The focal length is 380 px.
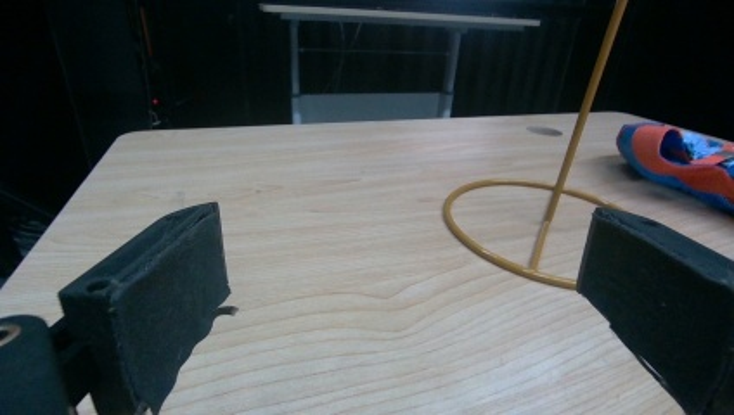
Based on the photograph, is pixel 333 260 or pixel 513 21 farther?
pixel 513 21

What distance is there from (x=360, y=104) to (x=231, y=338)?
67.85 inches

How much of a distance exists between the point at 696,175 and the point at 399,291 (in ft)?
1.014

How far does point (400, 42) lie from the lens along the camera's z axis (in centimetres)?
187.9

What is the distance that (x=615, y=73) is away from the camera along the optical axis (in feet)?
4.433

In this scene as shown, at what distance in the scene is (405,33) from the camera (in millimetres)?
1867

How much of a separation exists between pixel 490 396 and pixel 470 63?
233.8 centimetres

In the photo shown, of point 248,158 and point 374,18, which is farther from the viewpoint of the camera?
point 374,18

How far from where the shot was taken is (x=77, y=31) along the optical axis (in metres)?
0.972

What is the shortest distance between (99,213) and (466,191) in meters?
0.299

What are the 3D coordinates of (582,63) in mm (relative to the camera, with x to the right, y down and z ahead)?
(796, -537, 1380)

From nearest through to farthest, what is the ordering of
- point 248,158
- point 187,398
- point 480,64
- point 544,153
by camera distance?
point 187,398 < point 248,158 < point 544,153 < point 480,64

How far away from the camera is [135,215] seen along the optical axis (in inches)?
11.02

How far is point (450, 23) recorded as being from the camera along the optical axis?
4.186 feet

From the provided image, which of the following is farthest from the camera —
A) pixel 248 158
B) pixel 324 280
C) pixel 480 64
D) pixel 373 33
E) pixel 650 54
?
pixel 480 64

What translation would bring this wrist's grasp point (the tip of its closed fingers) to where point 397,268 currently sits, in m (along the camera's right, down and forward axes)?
(0.009, 0.031, 0.121)

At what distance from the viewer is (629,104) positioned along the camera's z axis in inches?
53.54

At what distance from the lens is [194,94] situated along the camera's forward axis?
1705 mm

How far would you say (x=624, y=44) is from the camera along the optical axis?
1310 mm

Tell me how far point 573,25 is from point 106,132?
160.1cm

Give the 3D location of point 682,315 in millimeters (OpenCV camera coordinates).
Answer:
(56, 19, 66)

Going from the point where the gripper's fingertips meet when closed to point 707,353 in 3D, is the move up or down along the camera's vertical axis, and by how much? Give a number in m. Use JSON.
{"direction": "down", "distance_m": 0.017}

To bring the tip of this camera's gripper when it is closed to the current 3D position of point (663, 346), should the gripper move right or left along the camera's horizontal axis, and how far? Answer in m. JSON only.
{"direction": "right", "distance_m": 0.046}

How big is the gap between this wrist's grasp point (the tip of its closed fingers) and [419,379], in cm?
8.6

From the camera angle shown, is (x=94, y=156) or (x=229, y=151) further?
(x=94, y=156)

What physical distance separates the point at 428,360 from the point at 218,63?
164.0 cm

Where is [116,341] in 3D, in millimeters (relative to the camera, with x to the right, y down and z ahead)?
(-38, 20, 56)
